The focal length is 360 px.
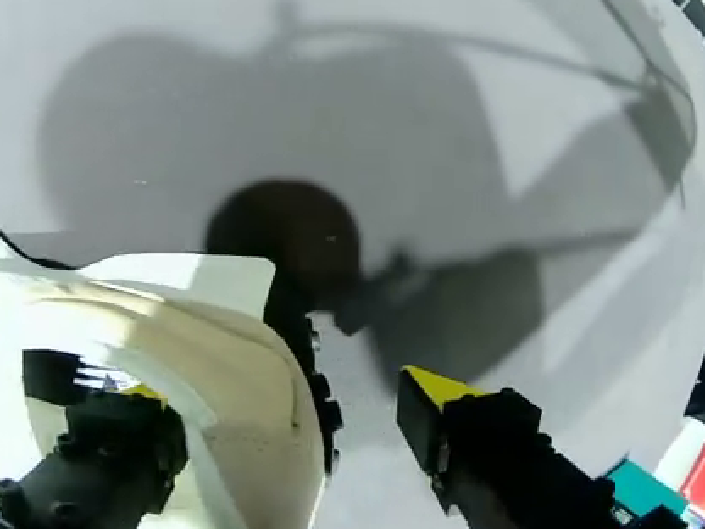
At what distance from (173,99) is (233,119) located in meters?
0.03

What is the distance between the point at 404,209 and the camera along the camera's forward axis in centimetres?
16.7

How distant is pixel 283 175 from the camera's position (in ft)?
0.49

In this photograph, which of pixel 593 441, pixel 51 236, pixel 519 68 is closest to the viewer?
pixel 51 236

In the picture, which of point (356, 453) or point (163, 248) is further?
point (356, 453)

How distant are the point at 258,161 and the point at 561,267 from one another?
0.632ft

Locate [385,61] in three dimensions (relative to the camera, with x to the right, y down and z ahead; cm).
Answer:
(1.8, -9.5, 15.1)

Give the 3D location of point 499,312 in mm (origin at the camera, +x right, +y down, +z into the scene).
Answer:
(85, 29, 195)

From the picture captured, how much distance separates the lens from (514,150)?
0.589 feet

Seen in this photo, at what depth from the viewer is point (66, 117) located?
11.4cm

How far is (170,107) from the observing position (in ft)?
0.42

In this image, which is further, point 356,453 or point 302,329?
point 356,453

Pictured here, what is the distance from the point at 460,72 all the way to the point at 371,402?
180 millimetres

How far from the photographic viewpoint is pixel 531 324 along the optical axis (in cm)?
20.5

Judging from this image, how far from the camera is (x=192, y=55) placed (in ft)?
0.41

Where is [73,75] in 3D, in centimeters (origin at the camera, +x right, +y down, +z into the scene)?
(-12.6, -8.6, 11.0)

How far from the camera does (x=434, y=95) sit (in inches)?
6.32

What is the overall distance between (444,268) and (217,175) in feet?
0.39

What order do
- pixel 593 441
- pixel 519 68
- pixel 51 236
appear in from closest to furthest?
1. pixel 51 236
2. pixel 519 68
3. pixel 593 441

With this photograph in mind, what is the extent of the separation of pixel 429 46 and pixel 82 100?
171mm

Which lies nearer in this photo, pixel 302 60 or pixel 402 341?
pixel 302 60

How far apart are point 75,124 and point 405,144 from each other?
156 millimetres

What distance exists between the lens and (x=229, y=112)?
13.6 cm
